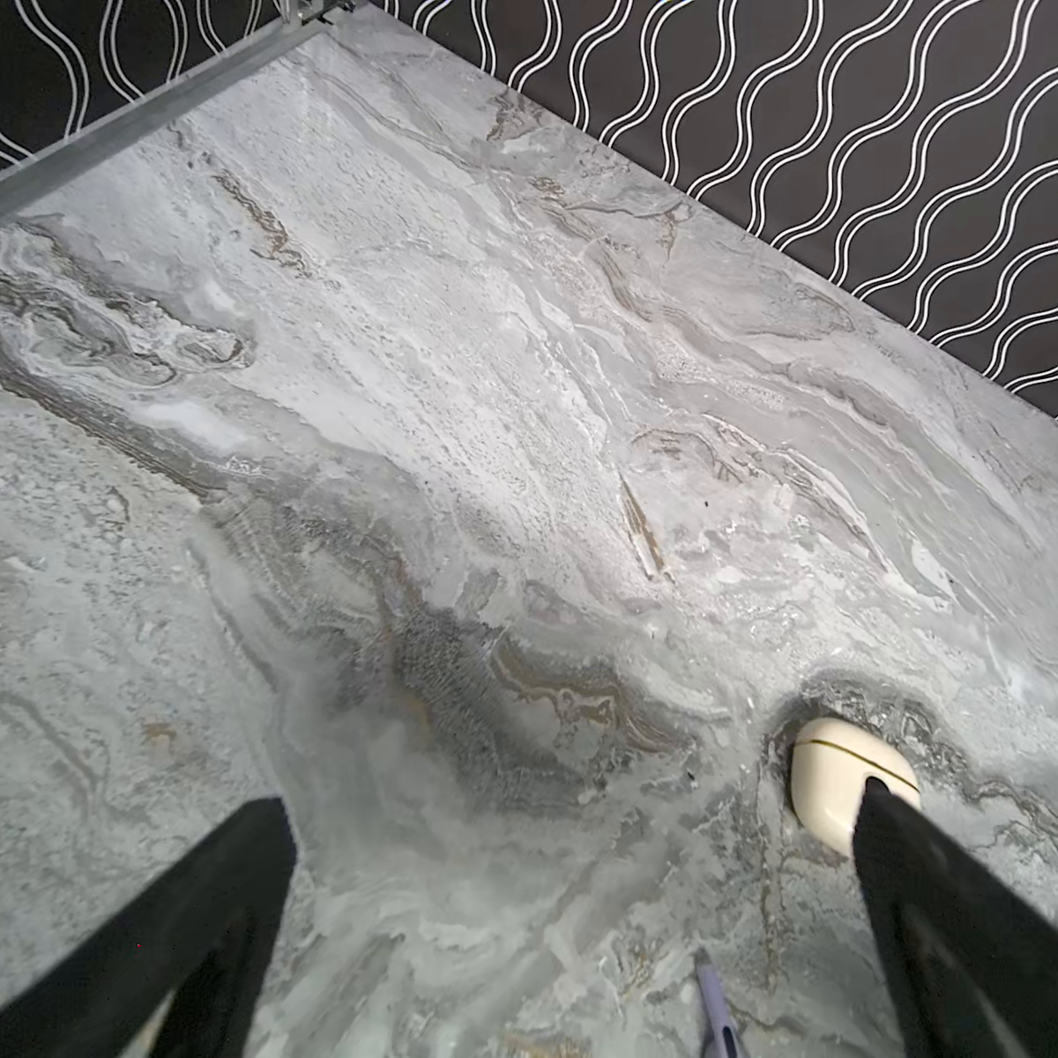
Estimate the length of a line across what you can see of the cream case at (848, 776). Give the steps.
True size ≈ 4.9 cm
Endpoints: (795, 816), (890, 745)
Size in pixels = √((890 − 795)² + (816 − 745)²) = 119 px
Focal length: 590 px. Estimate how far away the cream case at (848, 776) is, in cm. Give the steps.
Depth = focal length × true size / size in pixels = 590 × 4.9 / 119 = 24.3 cm
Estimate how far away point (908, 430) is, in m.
0.406
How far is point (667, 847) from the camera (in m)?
0.213
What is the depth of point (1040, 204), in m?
0.436
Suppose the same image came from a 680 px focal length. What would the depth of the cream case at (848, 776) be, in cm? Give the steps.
Depth = focal length × true size / size in pixels = 680 × 4.9 / 119 = 28.0 cm
